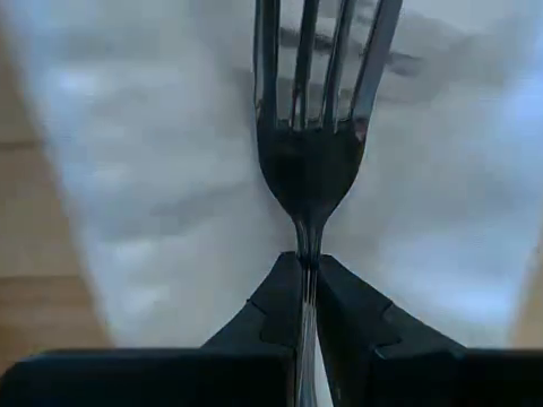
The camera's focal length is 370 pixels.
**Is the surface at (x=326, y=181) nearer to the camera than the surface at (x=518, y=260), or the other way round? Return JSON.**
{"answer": "surface at (x=326, y=181)"}

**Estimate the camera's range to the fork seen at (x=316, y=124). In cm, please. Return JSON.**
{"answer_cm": 9.3}

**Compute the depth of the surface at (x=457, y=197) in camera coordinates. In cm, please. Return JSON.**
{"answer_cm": 11.3}

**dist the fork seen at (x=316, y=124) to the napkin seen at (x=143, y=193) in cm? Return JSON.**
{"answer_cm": 5.7}

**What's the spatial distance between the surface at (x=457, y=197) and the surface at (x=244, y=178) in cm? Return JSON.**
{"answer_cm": 6.6}

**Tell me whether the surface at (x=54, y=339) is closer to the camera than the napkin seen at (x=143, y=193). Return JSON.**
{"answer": false}

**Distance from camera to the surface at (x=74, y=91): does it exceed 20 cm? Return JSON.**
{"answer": false}

